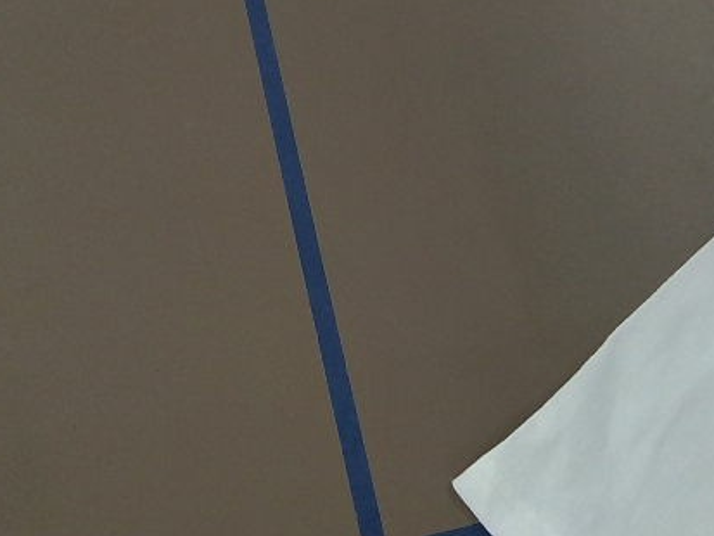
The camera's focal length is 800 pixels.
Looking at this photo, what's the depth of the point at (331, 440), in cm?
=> 34.4 cm
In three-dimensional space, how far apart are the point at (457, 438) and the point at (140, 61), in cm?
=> 23.8 cm
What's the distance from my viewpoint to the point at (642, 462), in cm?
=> 33.9 cm
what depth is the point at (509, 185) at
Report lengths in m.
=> 0.384 m
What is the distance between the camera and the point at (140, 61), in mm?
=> 407 mm
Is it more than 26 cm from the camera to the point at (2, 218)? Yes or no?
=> yes
